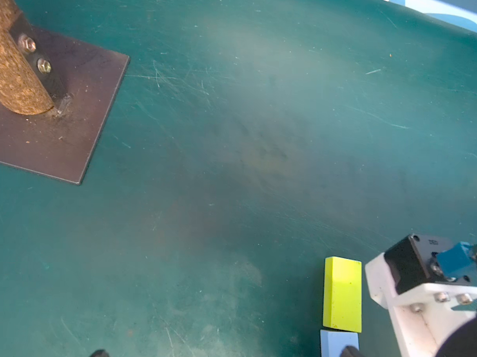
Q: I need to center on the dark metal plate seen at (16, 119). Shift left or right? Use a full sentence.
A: Horizontally, the dark metal plate seen at (16, 119) is offset from the gripper to the left.
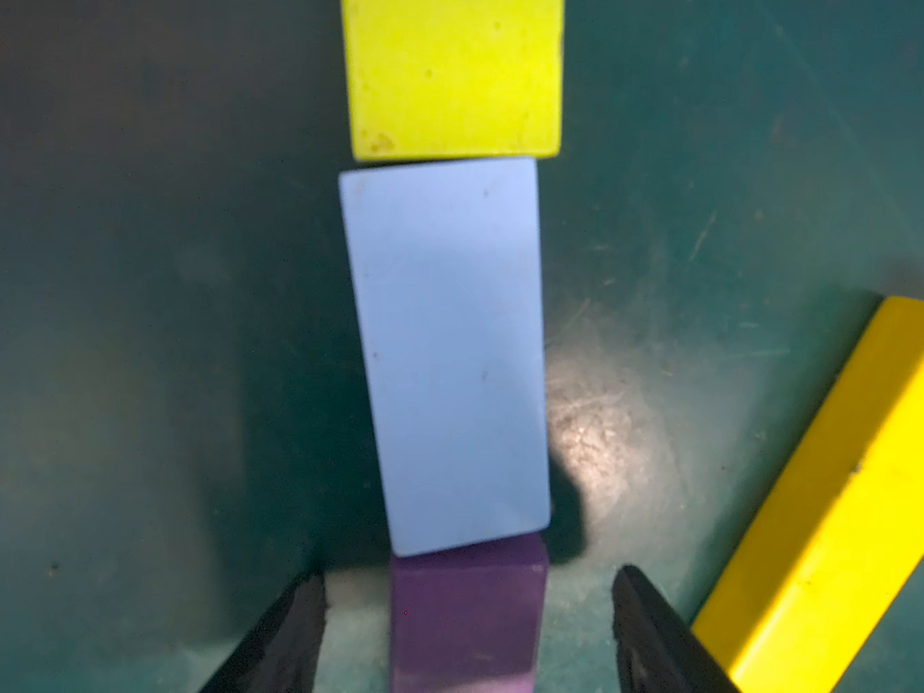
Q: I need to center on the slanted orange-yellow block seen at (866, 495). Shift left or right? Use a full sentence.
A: Horizontally, the slanted orange-yellow block seen at (866, 495) is offset from the gripper to the right.
